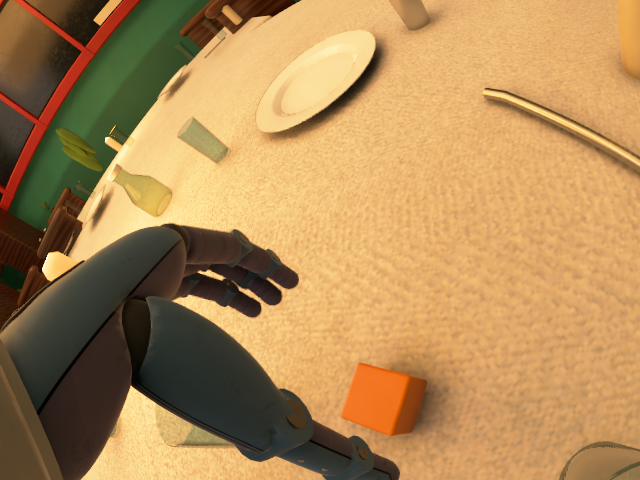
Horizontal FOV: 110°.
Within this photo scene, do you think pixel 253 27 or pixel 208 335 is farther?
pixel 253 27

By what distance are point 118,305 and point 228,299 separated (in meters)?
0.142

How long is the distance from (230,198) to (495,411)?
549 millimetres

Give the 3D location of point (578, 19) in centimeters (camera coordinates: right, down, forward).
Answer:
(37.7, -32.2, 30.2)

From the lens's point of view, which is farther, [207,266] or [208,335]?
[207,266]

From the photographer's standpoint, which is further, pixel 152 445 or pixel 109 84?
pixel 109 84

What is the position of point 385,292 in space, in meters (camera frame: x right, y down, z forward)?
(0.066, 0.053, 0.327)

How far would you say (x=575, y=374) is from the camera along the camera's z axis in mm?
186

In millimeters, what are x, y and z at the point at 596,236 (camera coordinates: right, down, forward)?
(238, -3, 216)

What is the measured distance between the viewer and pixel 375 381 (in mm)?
243

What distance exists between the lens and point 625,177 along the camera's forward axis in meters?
0.212

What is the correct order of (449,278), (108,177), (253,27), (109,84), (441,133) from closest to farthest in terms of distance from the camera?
(449,278) → (441,133) → (108,177) → (253,27) → (109,84)

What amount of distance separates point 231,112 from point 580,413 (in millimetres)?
947

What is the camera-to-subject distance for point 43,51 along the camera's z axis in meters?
1.840

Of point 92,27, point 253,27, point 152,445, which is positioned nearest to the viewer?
point 152,445

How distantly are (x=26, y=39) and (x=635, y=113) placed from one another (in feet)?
11.843

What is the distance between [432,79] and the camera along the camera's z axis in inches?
16.83

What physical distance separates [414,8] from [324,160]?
13.17 inches

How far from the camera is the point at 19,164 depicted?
7.286ft

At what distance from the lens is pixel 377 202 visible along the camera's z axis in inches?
15.26

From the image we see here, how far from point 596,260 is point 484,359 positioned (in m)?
0.129

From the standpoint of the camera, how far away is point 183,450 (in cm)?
39.0

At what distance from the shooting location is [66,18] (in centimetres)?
178.9
